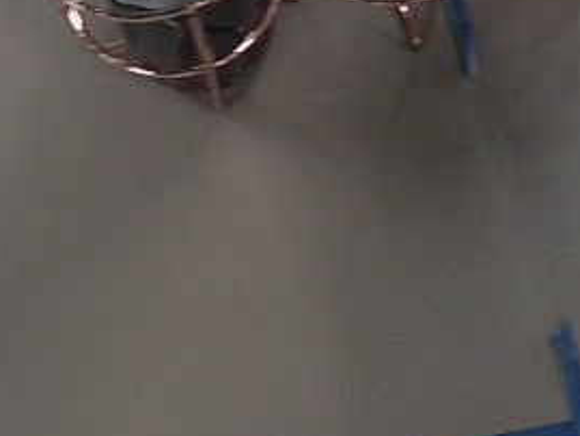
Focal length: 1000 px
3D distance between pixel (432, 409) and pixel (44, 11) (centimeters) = 23.8
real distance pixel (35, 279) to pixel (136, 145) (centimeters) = 7.2
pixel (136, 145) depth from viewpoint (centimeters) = 42.8
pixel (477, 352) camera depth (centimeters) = 40.6
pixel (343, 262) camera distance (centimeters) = 41.5
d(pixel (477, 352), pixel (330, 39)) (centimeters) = 14.2
